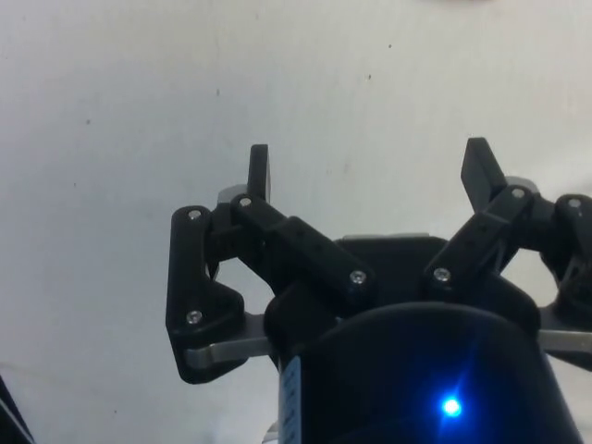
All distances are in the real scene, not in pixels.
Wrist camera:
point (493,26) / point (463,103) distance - 2.6 inches
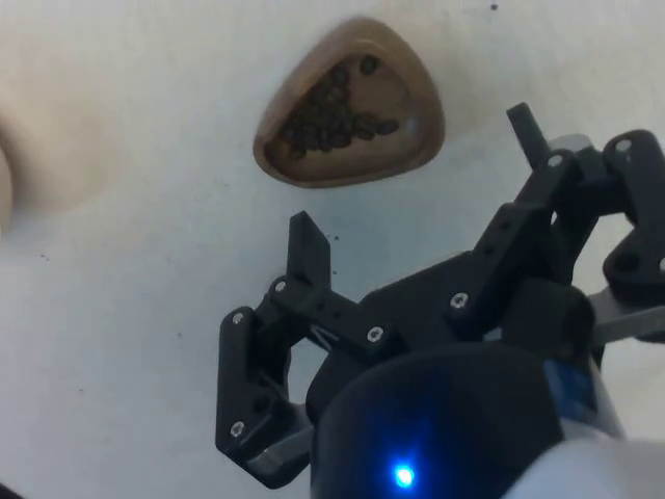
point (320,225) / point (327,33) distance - 4.5 inches
